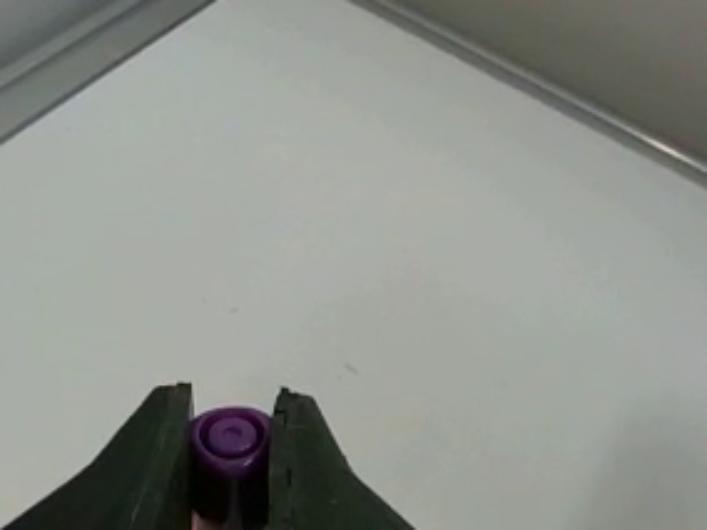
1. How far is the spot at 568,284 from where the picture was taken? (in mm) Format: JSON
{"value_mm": 533}
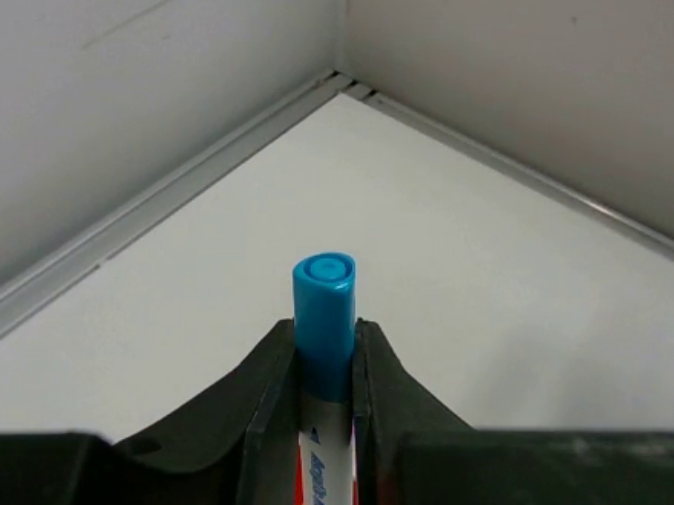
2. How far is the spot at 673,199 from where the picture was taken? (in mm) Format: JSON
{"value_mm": 672}
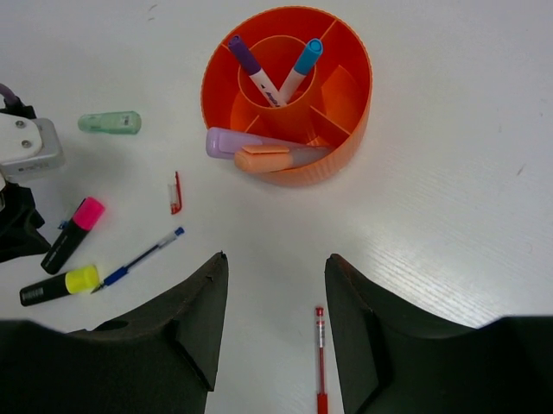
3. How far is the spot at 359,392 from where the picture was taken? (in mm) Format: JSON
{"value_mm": 88}
